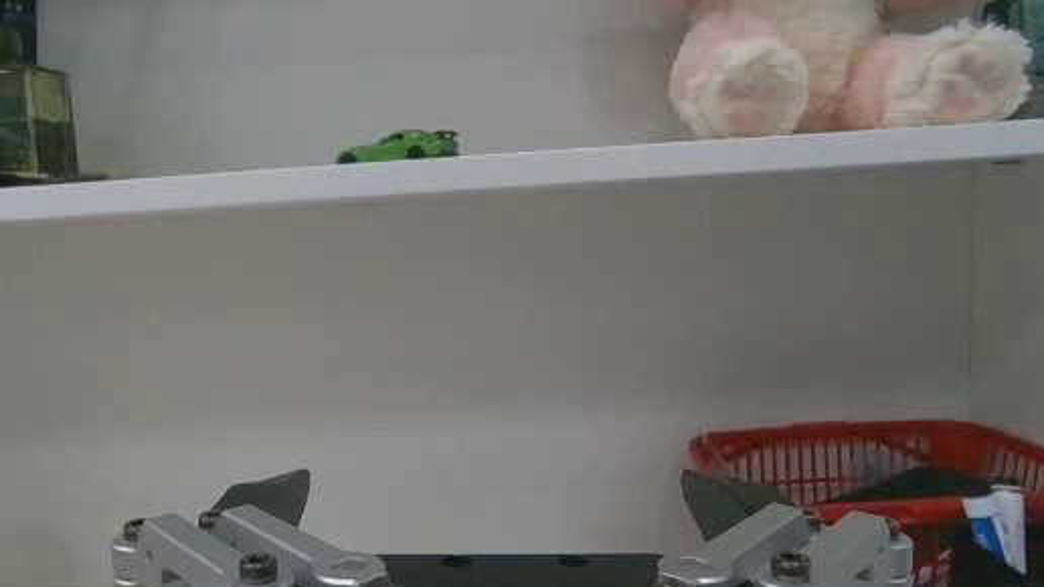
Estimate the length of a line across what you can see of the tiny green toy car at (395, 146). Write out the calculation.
Real size ≈ 7.6 cm
Edge pixels: (346, 150), (459, 142)
Size in the image = √((459 − 346)² + (150 − 142)²) = 113 px
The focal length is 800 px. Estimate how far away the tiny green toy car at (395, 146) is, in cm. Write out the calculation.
Distance = focal length × real size / size in the image = 800 × 7.6 / 113 = 53.8 cm
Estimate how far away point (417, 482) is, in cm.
69.5
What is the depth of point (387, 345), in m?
0.682
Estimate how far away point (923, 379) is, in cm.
67.4
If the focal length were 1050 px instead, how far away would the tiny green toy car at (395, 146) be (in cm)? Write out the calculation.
Distance = focal length × real size / size in the image = 1050 × 7.6 / 113 = 70.6 cm
